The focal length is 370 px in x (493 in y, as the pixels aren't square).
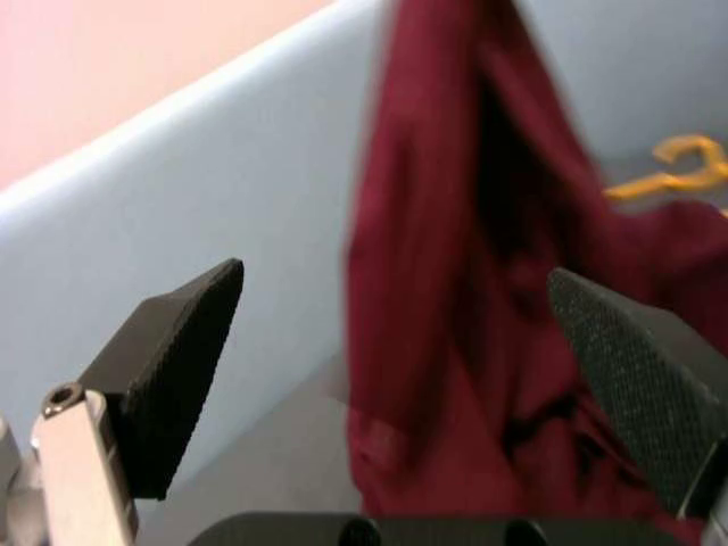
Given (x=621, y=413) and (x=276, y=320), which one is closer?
(x=621, y=413)

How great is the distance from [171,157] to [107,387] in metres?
0.482

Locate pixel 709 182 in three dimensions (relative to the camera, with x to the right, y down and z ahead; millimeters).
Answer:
(435, -87, 449)

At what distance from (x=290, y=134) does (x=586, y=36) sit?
51.7cm

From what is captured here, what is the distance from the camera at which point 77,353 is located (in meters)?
0.471

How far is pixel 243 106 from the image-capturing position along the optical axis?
0.518 m

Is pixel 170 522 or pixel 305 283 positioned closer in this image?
pixel 170 522

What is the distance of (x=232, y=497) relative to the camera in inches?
16.76

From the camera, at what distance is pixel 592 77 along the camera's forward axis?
629mm

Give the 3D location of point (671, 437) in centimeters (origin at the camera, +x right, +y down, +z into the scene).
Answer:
(6.8, 2.6, 7.9)

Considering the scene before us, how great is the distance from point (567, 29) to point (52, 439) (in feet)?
2.600

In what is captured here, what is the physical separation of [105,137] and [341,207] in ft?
1.093

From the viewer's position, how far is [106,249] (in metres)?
0.471

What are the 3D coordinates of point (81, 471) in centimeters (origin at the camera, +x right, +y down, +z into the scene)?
(-4.6, 2.4, 6.0)

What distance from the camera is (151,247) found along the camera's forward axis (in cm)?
49.1

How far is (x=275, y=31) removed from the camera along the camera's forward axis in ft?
2.099

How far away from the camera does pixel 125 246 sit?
18.85 inches

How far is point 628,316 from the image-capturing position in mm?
91

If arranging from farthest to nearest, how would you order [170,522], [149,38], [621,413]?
[149,38], [170,522], [621,413]

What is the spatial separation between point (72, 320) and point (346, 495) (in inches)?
15.30

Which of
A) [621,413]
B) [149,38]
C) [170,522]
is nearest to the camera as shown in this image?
[621,413]

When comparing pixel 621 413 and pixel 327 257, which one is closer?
pixel 621 413

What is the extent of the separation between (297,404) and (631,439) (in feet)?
1.502
